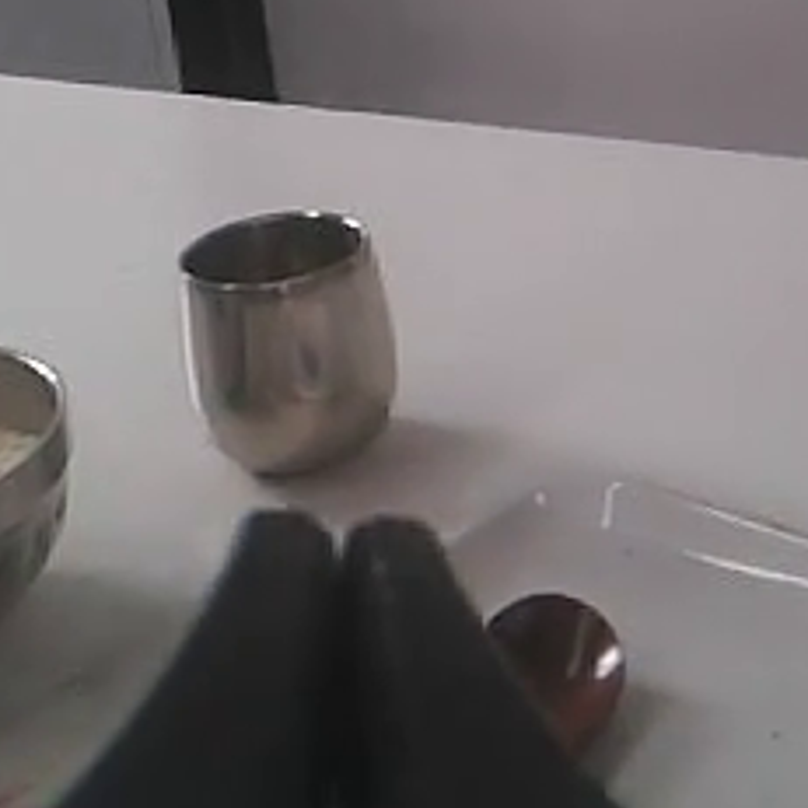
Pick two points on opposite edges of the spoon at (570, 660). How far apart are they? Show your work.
True size ~ 3.8 cm
Edge pixels: (529, 599), (609, 718)
Size in pixels = sqrt((609 - 529)**2 + (718 - 599)**2) = 143 px
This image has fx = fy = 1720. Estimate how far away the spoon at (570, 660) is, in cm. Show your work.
Depth = focal length * true size / size in pixels = 1720 * 3.8 / 143 = 45.7 cm
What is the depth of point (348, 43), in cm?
147.3
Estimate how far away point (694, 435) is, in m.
0.60
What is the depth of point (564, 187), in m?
0.86
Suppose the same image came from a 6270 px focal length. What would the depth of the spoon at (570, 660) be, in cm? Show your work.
Depth = focal length * true size / size in pixels = 6270 * 3.8 / 143 = 166.6 cm
